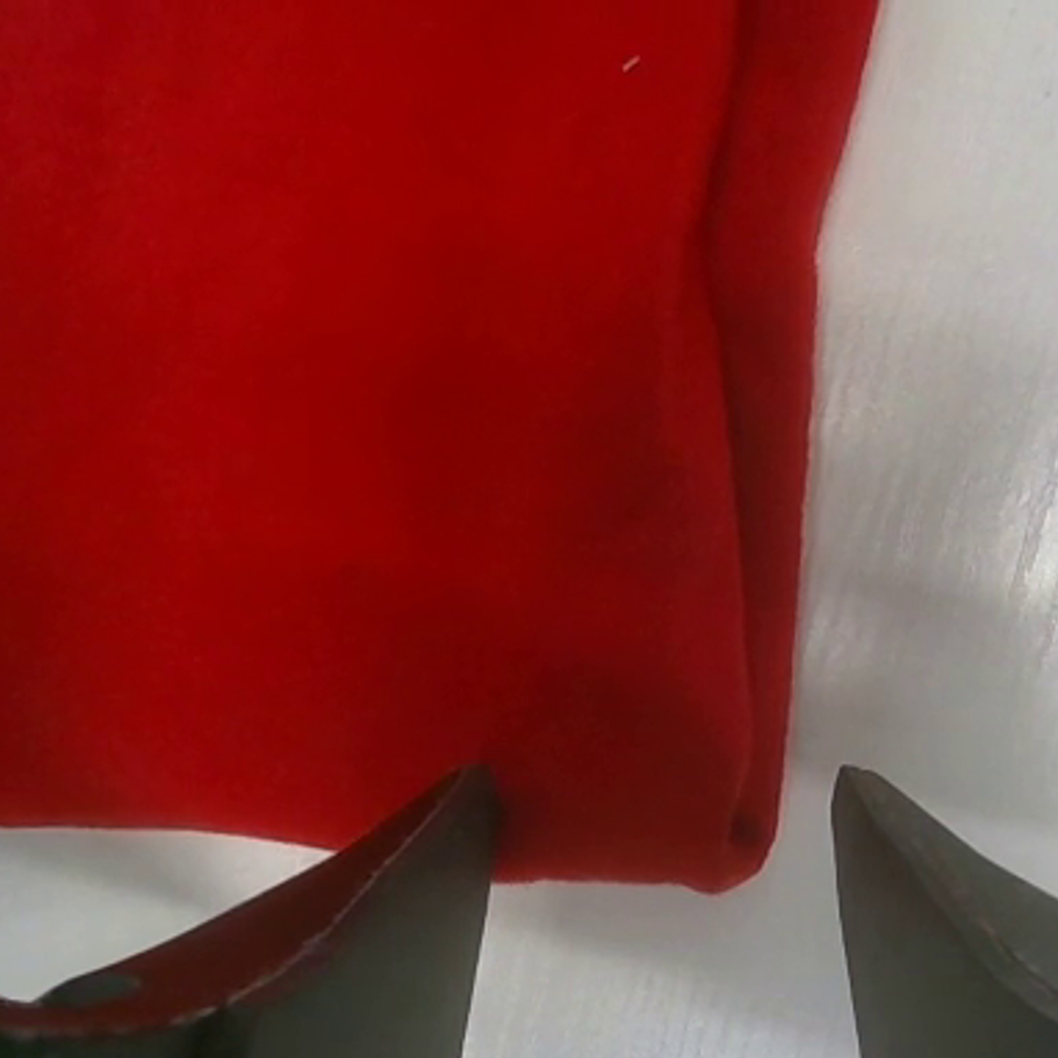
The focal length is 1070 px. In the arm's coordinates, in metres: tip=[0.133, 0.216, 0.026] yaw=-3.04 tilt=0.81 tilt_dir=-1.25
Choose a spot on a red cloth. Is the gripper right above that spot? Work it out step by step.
Red cloth: pixel (294, 386)
Going straight down, the gripper lands at: (673, 772)
Offset right in the image ≈ -0.061 m
Offset up in the image ≈ 0.059 m
Image right, in the arm's axes = (cos(yaw), sin(yaw)) = (cos(-3.04), sin(-3.04)) = (-0.995, -0.101)
Image up, in the arm's axes = (-sin(yaw), cos(yaw)) = (0.101, -0.995)
Move = offset right * image right + offset up * image up = -0.061 * (-0.995, -0.101) + 0.059 * (0.101, -0.995) = (0.067, -0.053) m
Target = tip + move = (0.133, 0.216) + (0.067, -0.053) = (0.200, 0.163) m
Length of the move = sqrt(0.067^2 + (-0.053)^2) = 0.085 m
Lined up (within 0.02 m)? 0.085 >= 0.02, so no
